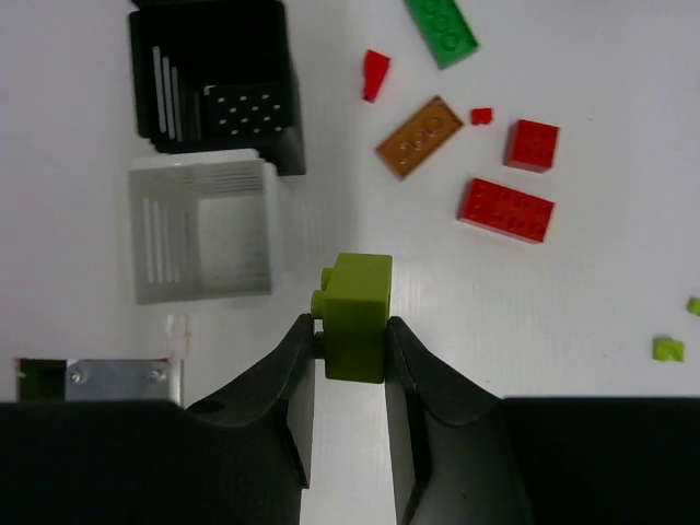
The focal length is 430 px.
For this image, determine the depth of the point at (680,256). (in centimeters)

33.5 centimeters

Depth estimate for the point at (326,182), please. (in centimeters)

33.4 centimeters

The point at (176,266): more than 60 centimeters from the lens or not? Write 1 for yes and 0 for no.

0

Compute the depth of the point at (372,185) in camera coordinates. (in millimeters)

335 millimeters

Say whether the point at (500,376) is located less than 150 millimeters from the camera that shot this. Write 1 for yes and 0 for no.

0

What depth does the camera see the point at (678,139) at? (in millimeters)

336 millimeters

